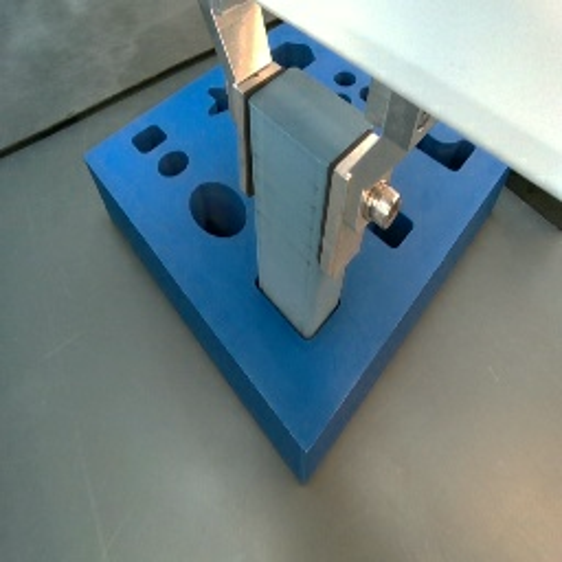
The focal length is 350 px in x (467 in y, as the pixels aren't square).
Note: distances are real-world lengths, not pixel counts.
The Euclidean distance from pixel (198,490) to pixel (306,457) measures seven centimetres.
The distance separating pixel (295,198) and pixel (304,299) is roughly four centimetres.
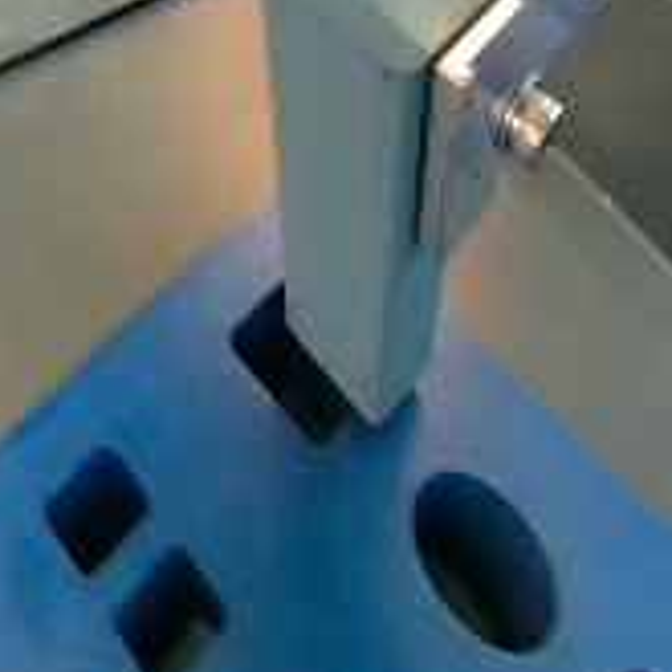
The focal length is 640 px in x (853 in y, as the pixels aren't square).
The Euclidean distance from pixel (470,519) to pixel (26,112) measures twenty-six centimetres.
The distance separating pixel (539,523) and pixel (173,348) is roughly twelve centimetres.
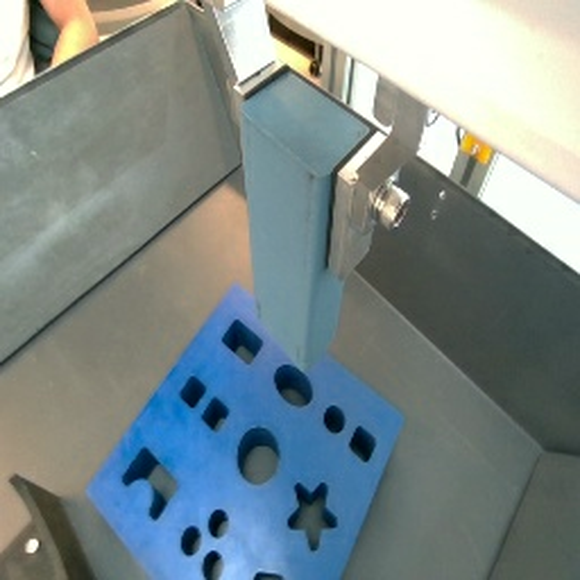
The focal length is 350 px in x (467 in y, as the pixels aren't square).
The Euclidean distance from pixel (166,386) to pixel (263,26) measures thirty-two centimetres.
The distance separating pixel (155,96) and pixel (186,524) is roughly forty-five centimetres.
